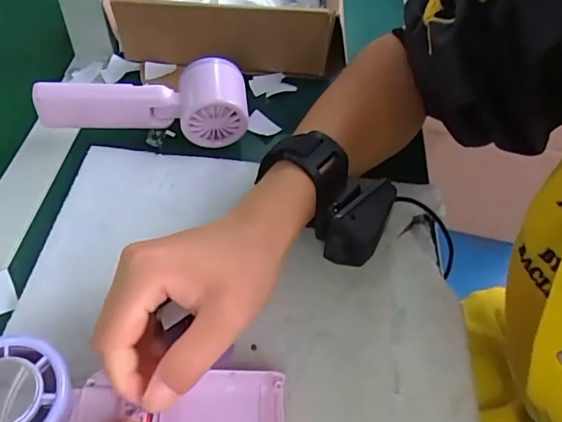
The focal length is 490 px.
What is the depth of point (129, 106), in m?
0.378
